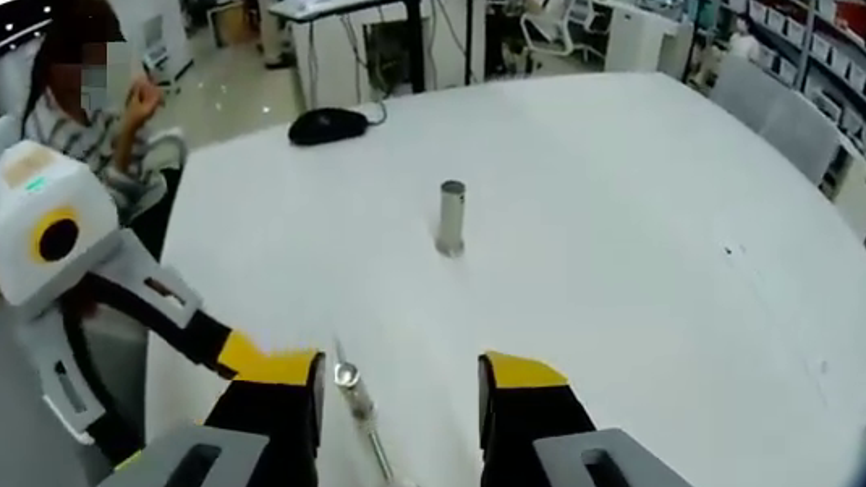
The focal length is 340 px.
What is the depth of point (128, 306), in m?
0.130
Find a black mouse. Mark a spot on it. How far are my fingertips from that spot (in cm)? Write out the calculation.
Where the fingertips would meet: pixel (401, 362), depth: about 12.5 cm
Black mouse: pixel (329, 125), depth: about 44.3 cm
Ahead = object depth - fingertip depth = 44.3 - 12.5 = 31.8 cm
Right of the fingertips: about -8.6 cm
Down from the fingertips: about -16.9 cm
Straight-line distance = sqrt(ahead^2 + right^2 + down^2) = sqrt(31.8^2 + (-8.6)^2 + (-16.9)^2) = 37.0 cm
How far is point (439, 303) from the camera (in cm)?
25.3
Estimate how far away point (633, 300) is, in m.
0.231
